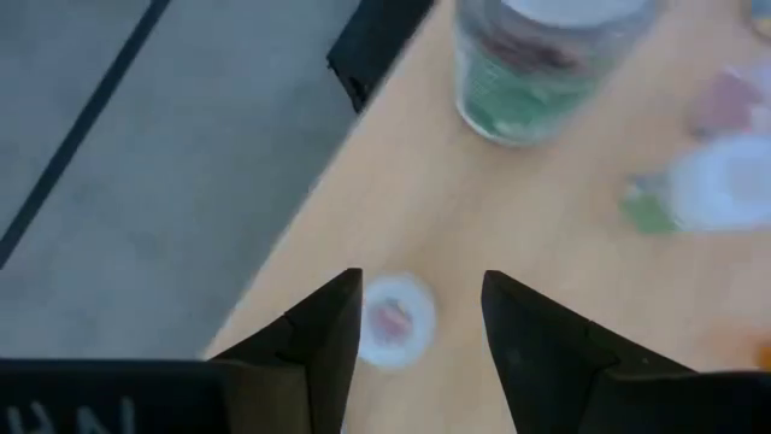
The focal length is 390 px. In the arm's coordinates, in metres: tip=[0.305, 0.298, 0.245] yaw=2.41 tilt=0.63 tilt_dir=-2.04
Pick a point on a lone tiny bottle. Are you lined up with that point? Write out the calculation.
Lone tiny bottle: at (394, 320)
Where the gripper would land, going straight down: (443, 304)
Gap right in the picture ≈ -0.024 m
Gap up in the picture ≈ -0.007 m
Picture right, in the arm's axes = (cos(yaw), sin(yaw)) = (cos(2.41), sin(2.41)) = (-0.744, 0.668)
Picture up, in the arm's axes = (-sin(yaw), cos(yaw)) = (-0.668, -0.744)
Move = gap right × picture right + gap up × picture up = -0.024 × (-0.744, 0.668) + (-0.007) × (-0.668, -0.744) = (0.023, -0.011) m
Target = tip + move = (0.305, 0.298) + (0.023, -0.011) = (0.328, 0.287) m
Length of the move = √(0.023² + (-0.011)²) = 0.025 m
Lined up (within 0.02 m)? 0.025 ≥ 0.02, so no
